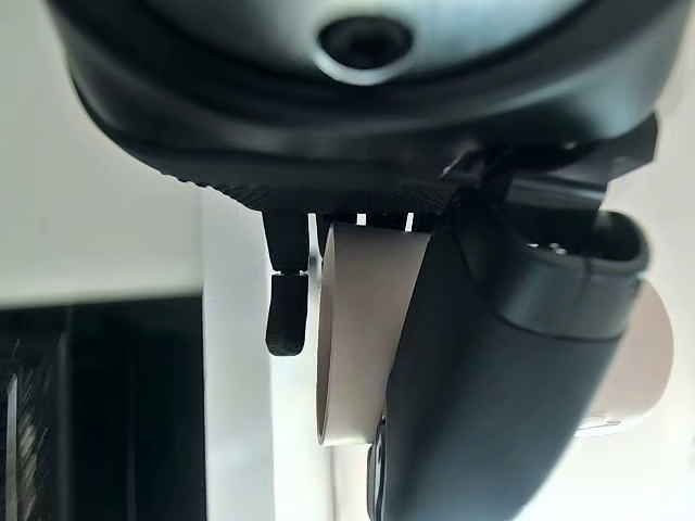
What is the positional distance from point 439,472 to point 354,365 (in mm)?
32

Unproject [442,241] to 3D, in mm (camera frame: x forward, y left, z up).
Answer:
(66, -16, 6)

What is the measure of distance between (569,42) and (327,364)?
0.409 feet

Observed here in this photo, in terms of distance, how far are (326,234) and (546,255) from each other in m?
0.09

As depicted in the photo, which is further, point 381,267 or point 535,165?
point 381,267

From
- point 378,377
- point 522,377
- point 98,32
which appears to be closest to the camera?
point 98,32

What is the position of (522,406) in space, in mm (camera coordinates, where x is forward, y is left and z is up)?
(63, -31, -26)

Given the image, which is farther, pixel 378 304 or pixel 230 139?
pixel 378 304

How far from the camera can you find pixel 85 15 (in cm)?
3.9

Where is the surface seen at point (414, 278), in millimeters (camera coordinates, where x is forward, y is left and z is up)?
(97, -15, -2)

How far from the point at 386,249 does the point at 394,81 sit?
63 mm

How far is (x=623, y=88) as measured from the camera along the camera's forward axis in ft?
0.15

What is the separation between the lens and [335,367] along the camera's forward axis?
91mm

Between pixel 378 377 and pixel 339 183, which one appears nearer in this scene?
pixel 339 183

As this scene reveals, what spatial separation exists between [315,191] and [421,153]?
2.7cm

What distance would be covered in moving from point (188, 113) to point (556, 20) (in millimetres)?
51

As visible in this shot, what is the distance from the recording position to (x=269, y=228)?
0.13 m

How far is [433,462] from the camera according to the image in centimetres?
7.3

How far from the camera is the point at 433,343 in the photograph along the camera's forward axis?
0.07m

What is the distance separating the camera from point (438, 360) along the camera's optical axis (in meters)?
0.07

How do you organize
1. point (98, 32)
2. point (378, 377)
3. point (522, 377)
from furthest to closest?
point (378, 377) > point (522, 377) > point (98, 32)

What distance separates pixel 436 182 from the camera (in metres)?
0.06

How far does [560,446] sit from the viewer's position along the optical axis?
0.219 feet
